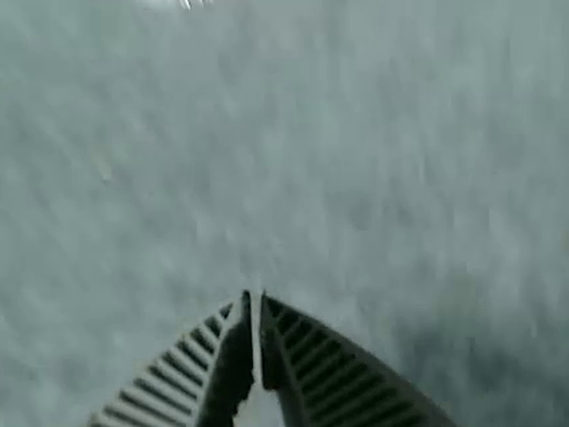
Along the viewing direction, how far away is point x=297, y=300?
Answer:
215 mm.
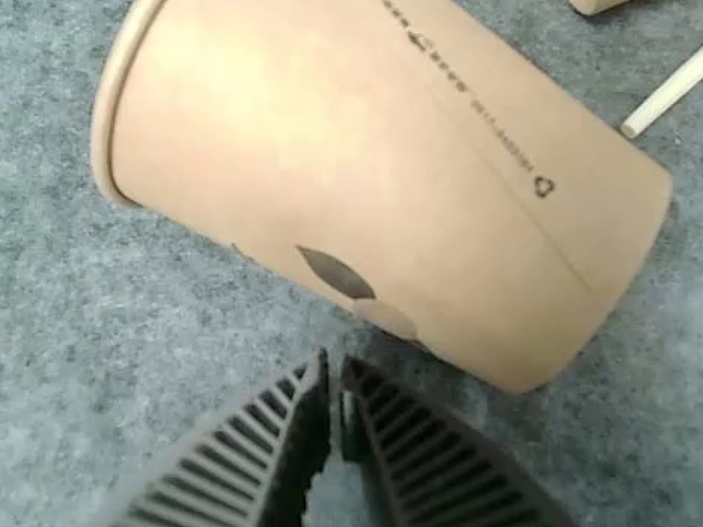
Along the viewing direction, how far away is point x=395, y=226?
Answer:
104 mm.
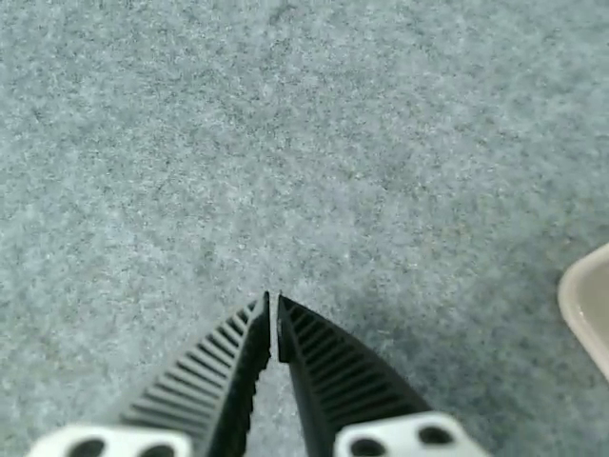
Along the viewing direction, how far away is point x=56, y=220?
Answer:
172 mm.
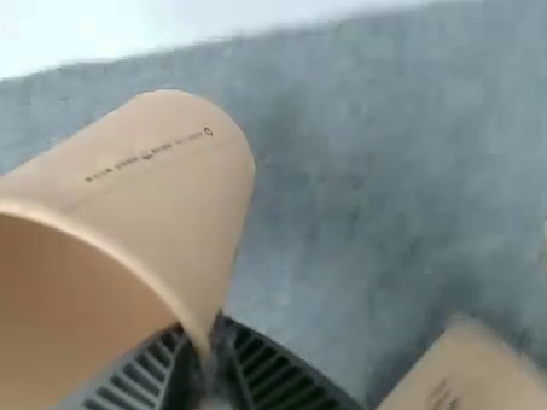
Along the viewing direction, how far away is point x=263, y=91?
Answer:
296 mm.
